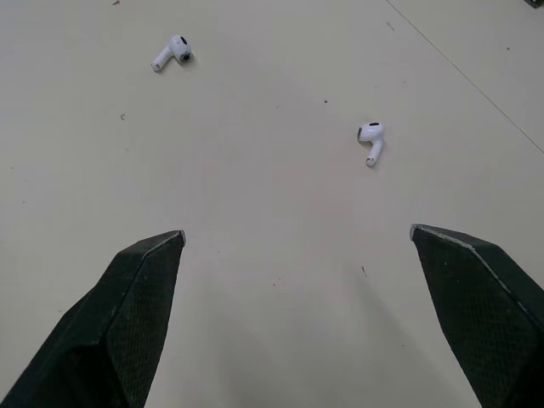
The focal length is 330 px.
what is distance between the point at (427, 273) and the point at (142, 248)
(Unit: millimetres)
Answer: distance from the point at (427, 273) to the point at (142, 248) is roughly 78 millimeters
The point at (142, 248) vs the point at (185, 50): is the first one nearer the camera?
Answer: yes
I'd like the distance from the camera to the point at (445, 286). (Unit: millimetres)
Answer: In camera coordinates, the point at (445, 286) has a depth of 84 millimeters.
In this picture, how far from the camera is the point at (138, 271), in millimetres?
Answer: The camera sees the point at (138, 271) at a depth of 70 millimeters.
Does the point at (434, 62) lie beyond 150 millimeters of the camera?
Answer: yes
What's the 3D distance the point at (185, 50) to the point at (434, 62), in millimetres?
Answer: Going straight from the point at (185, 50) to the point at (434, 62) covers 206 millimeters.
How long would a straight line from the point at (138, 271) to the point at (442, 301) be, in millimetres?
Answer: Measured point to point, the point at (138, 271) and the point at (442, 301) are 75 millimeters apart.
